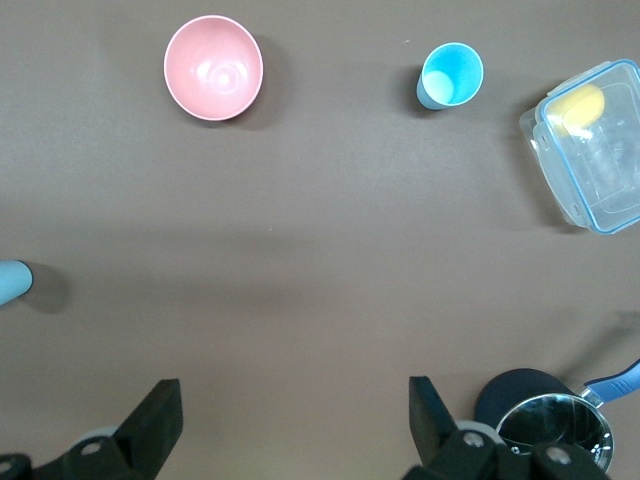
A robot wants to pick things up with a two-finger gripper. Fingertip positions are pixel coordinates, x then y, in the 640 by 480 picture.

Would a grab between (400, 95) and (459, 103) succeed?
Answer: No

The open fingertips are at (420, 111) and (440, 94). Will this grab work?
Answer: Yes

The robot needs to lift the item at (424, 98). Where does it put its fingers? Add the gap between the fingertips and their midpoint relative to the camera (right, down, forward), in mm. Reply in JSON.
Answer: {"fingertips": [[408, 76], [444, 115]], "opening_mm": 74, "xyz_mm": [145, -204, 539]}

